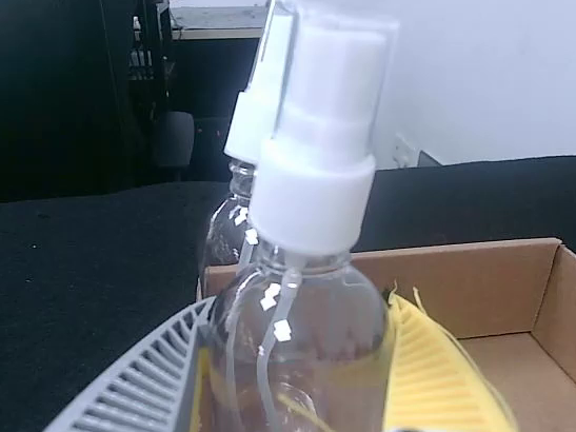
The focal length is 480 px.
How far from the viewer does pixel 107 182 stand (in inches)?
22.09

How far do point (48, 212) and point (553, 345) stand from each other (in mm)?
336

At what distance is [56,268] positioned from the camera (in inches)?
11.82

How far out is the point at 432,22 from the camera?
1.210 metres

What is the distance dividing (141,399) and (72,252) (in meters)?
0.254

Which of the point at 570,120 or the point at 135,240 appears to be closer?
the point at 135,240

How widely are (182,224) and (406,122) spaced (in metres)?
1.127

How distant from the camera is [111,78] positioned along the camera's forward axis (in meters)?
0.500

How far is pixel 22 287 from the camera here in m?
0.283

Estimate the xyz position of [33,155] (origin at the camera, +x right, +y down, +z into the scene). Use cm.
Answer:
(-27.7, -6.6, 52.0)

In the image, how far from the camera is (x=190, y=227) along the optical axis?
34.7 centimetres

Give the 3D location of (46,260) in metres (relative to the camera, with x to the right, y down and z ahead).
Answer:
(-0.155, 0.029, 0.307)

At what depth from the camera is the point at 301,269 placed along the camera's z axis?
0.105 meters

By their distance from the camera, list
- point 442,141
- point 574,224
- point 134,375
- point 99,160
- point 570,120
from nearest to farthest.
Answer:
point 134,375
point 574,224
point 99,160
point 570,120
point 442,141

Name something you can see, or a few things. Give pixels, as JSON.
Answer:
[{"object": "clear bottle", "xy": [295, 330]}]

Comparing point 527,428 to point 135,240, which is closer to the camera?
point 527,428

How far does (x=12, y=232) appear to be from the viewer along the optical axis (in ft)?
1.097

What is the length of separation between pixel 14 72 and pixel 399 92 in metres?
1.109
